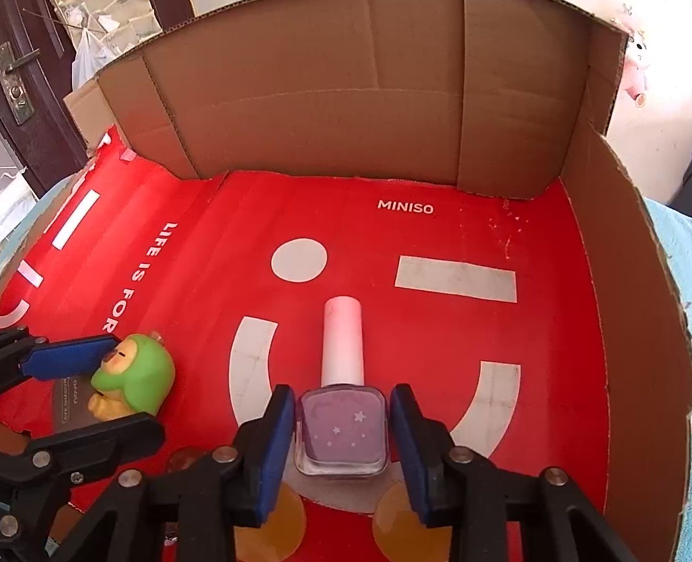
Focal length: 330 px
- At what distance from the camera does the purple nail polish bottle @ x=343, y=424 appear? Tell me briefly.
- Close to 108 mm.
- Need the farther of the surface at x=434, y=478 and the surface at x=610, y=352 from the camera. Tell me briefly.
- The farther one is the surface at x=610, y=352.
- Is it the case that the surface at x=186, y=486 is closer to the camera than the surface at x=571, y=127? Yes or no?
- Yes
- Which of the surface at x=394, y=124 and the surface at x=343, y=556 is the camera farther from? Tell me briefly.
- The more distant is the surface at x=394, y=124.
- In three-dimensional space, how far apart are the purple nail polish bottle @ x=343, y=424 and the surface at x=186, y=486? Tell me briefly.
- They're about 61 mm apart.
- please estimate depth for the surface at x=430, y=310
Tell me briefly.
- Estimated at 157 mm.
